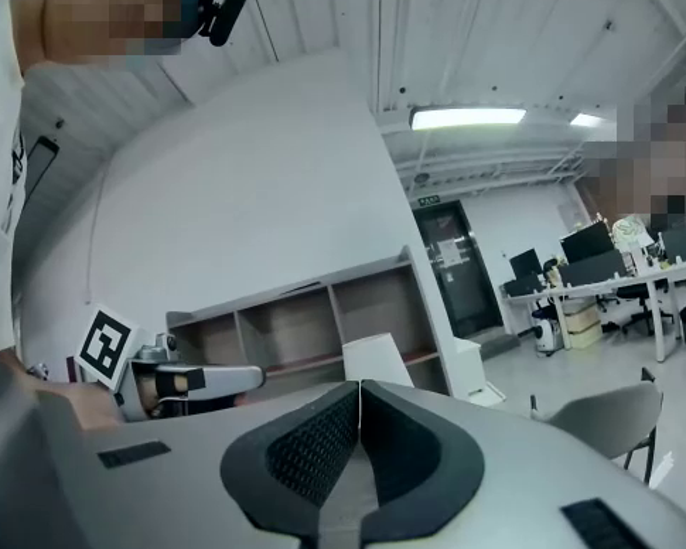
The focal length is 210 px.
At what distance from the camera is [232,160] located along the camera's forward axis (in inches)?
36.36

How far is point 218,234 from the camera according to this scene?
0.847 m

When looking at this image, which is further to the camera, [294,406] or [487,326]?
[487,326]

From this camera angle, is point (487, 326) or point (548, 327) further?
point (487, 326)

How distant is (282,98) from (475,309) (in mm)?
3724

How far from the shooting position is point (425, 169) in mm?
2477

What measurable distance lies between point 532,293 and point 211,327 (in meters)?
3.474

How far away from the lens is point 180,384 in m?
0.166

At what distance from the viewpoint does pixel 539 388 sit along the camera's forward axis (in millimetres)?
1343

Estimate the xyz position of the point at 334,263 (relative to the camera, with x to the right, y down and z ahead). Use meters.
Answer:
(-0.031, -0.038, 0.767)

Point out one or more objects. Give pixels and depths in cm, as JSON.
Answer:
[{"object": "shade", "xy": [376, 361], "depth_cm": 41.6}]

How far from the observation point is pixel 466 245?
3372mm

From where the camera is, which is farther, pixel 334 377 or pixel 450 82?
pixel 450 82

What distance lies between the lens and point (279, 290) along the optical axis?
75.5 centimetres

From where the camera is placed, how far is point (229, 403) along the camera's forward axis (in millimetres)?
215

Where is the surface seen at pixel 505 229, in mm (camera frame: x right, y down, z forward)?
(3002, -837, 3248)

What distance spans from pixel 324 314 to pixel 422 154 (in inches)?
92.51

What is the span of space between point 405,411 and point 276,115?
51.72 inches
